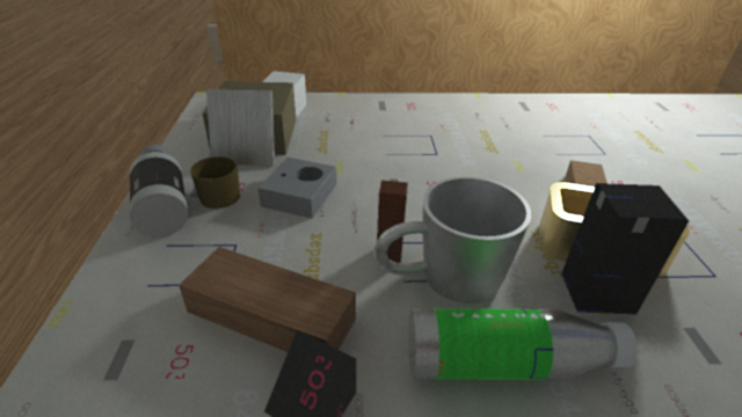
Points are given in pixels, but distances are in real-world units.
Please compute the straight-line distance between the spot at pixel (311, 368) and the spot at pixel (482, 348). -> approx. 112 mm
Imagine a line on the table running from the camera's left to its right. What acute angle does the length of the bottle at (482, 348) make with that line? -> approx. 0°
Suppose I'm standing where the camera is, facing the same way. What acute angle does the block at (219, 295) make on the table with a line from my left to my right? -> approx. 23°
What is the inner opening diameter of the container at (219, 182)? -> approx. 44 mm
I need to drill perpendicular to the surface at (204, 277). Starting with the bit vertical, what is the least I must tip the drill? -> approx. 0°
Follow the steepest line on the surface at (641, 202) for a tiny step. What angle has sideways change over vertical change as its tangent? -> approx. 90°
